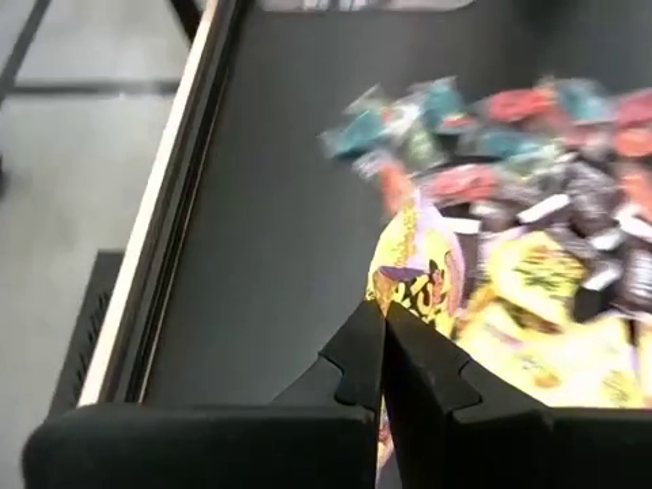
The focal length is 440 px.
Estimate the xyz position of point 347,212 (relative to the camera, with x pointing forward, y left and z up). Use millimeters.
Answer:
(353, -17, 25)

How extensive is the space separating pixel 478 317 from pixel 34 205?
1.58 m

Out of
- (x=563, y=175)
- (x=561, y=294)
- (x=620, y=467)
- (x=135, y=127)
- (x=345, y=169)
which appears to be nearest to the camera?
(x=620, y=467)

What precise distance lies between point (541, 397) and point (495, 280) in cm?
7.3

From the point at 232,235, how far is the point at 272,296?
0.210ft

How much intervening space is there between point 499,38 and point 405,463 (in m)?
0.43

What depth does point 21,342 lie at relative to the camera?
4.135ft

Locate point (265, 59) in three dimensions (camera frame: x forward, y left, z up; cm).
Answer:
(43.6, 5.9, 18.2)

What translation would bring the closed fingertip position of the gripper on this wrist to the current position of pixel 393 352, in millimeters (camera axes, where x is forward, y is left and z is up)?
(-23, 1, -1)

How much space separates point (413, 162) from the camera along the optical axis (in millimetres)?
355

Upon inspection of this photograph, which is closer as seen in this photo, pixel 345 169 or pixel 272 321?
pixel 272 321

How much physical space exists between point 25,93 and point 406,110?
1.81 metres

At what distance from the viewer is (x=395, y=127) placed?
36.7 centimetres

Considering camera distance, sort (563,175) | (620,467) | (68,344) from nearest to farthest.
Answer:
(620,467)
(563,175)
(68,344)

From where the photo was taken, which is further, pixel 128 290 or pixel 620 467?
pixel 128 290

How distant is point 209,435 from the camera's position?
0.114 ft

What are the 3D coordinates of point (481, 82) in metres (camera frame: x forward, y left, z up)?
(0.387, -0.139, 0.145)

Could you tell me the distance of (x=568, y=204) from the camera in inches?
12.38

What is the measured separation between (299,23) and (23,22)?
6.428 feet

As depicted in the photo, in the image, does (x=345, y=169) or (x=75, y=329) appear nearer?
(x=345, y=169)

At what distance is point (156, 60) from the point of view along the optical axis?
1.64m

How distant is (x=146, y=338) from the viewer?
1.066 feet

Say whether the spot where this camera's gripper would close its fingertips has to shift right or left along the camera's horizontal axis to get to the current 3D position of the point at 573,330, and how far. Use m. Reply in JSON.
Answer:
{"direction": "right", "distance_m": 0.138}

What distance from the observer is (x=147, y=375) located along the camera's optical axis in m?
0.32

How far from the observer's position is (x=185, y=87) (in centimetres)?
41.5

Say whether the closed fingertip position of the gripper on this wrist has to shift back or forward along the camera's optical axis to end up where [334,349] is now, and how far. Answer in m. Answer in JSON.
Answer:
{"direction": "back", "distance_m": 0.032}

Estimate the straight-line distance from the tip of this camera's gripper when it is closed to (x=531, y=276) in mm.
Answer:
206
